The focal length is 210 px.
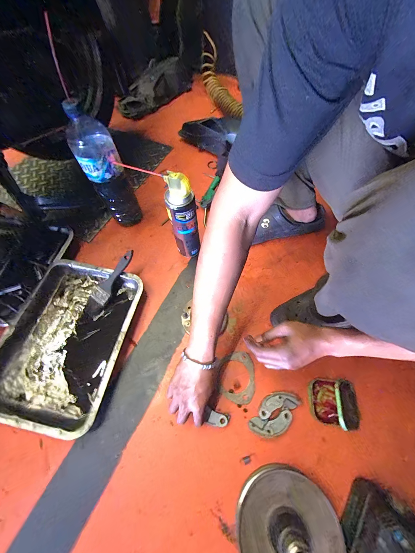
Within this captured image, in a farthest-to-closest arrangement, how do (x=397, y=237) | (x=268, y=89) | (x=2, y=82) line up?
(x=2, y=82) → (x=268, y=89) → (x=397, y=237)

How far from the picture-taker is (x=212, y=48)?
3.225ft

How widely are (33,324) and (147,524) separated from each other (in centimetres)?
46.1

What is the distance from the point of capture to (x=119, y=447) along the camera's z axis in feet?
1.37

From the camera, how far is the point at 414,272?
0.398 feet

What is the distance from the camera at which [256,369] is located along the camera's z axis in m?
0.48

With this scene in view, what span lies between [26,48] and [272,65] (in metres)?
0.61

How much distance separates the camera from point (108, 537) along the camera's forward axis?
360mm

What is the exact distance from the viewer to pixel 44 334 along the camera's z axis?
19.47 inches

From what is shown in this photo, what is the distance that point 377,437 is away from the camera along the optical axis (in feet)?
1.35

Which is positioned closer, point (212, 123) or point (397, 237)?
point (397, 237)

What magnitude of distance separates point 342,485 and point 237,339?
30.8 cm

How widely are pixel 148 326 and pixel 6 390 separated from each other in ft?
1.02

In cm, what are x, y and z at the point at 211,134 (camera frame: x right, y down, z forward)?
(1.4, -49.5, 74.3)

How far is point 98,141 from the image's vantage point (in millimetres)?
487

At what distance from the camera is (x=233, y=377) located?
468mm

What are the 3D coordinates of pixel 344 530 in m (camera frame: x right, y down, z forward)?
(0.218, 0.406, 0.341)

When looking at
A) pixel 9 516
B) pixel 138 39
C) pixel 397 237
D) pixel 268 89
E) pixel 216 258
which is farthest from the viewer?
pixel 138 39

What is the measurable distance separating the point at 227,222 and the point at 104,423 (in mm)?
467

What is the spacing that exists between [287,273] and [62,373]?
592mm

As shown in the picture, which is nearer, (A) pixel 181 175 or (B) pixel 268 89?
(B) pixel 268 89

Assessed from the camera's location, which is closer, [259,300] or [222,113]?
[259,300]

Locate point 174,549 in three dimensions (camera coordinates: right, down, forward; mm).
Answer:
(-56, 460, 360)
